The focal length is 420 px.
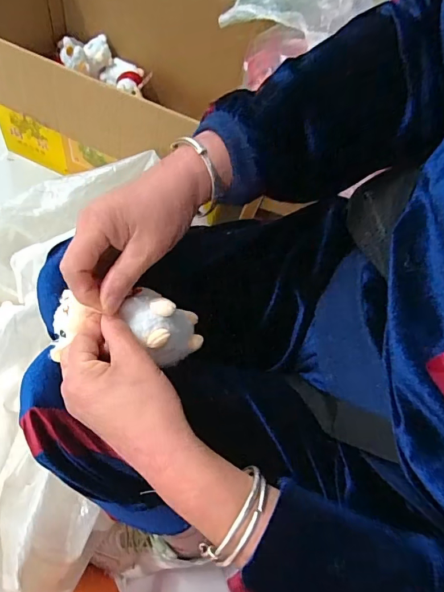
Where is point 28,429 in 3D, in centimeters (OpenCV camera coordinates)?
(-17.5, 12.1, 33.0)

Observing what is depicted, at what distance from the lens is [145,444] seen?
257 millimetres

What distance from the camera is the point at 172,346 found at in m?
0.348

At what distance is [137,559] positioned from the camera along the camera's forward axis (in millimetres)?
606

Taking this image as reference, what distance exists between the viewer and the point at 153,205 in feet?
1.010

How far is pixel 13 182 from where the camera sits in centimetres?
92.5

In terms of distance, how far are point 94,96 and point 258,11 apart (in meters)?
0.257

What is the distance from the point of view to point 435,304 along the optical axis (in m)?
0.318

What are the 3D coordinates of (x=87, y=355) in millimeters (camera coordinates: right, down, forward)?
(-101, 46, 284)

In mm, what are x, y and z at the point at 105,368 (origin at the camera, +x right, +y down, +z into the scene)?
(-86, 54, 277)

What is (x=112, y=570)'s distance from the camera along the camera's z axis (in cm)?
59.8

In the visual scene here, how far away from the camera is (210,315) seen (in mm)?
418

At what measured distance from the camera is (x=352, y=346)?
375 mm
